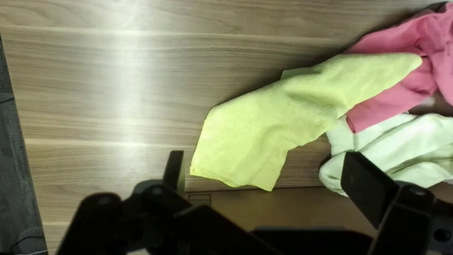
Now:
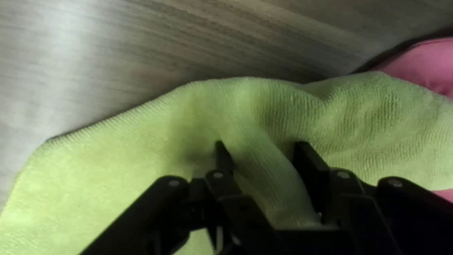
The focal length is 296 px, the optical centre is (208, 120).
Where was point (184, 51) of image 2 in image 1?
[255, 64]
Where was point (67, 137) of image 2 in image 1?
[216, 106]
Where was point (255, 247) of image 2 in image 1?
on the gripper
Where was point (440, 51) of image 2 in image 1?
[378, 36]
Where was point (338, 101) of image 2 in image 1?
[321, 76]
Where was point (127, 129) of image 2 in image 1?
[238, 100]
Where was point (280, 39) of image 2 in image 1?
[296, 49]
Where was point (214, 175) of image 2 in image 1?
on the gripper
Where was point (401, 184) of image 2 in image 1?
on the gripper
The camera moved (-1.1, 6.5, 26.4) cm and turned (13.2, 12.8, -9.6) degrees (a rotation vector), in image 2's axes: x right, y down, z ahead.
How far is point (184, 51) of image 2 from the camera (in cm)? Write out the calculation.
In image 1: (255, 64)
Lens distortion: small
Without the rotation = (255, 64) rotated by (-13.2, -12.8, 9.6) degrees = (191, 136)
Shift in y = 136 - 51 = 85 px
Pixels from centre = 136 - 120 = 16 px
Depth = (focal length * move down - pixels from centre * move ahead) / shift = (296 * 6.5 - 16 * 26.4) / 85 = (1924 - 422.4) / 85 = 1501.6 / 85 = 17.7 cm
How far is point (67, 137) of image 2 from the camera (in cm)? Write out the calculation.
In image 1: (216, 106)
Lens distortion: small
Without the rotation = (216, 106) rotated by (-13.2, -12.8, 9.6) degrees = (145, 171)
Shift in x = 145 - 67 = 78 px
Pixels from centre = 145 - 208 = -63 px
Depth = (focal length * move right - pixels from centre * move ahead) / shift = (296 * (-1.1) - (-63) * 26.4) / 78 = (-325.6 - (-1663.2)) / 78 = 1337.6 / 78 = 17.1 cm
